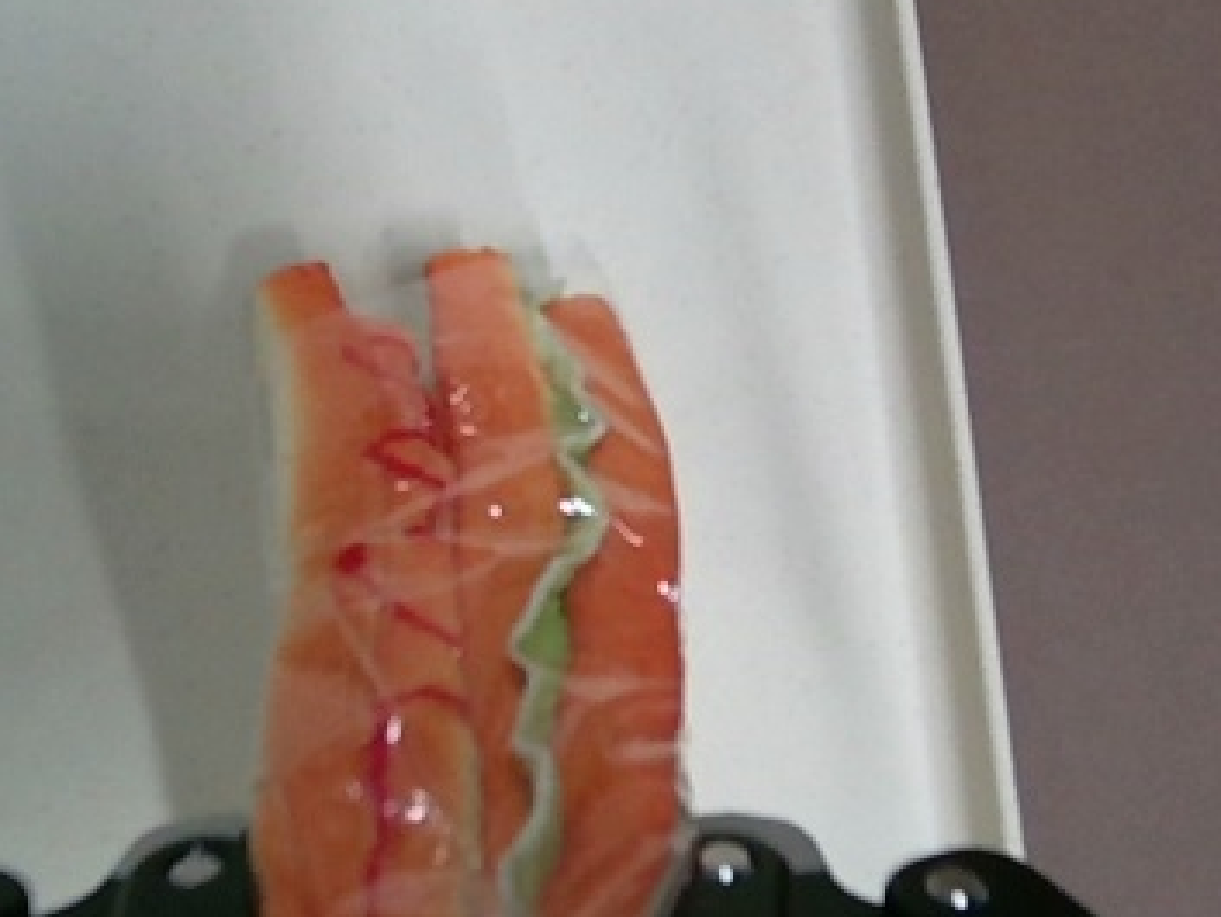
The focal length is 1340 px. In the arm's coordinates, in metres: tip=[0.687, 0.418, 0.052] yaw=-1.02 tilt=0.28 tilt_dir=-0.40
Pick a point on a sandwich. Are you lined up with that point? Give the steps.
Sandwich: pixel (465, 600)
Going straight down, the gripper lands at: (498, 747)
Error right in the picture ≈ -0.007 m
Error up in the picture ≈ 0.022 m
Picture right, in the arm's axes = (cos(yaw), sin(yaw)) = (cos(-1.02), sin(-1.02)) = (0.523, -0.852)
Picture up, in the arm's axes = (-sin(yaw), cos(yaw)) = (0.852, 0.523)
Move = error right × picture right + error up × picture up = -0.007 × (0.523, -0.852) + 0.022 × (0.852, 0.523) = (0.015, 0.017) m
Goal = tip + move = (0.687, 0.418) + (0.015, 0.017) = (0.702, 0.435) m
Length of the move = √(0.015² + 0.017²) = 0.023 m
Lined up (within 0.02 m)? 0.023 ≥ 0.02, so no
